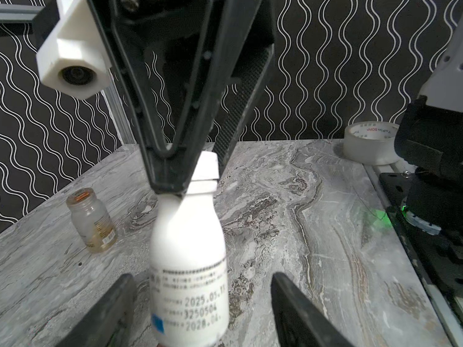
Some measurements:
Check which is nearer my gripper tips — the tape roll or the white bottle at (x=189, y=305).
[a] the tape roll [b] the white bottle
b

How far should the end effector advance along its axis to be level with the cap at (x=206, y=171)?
12 mm

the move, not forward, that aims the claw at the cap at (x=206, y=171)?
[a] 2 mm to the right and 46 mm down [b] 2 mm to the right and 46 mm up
b

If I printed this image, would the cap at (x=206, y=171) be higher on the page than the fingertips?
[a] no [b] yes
b

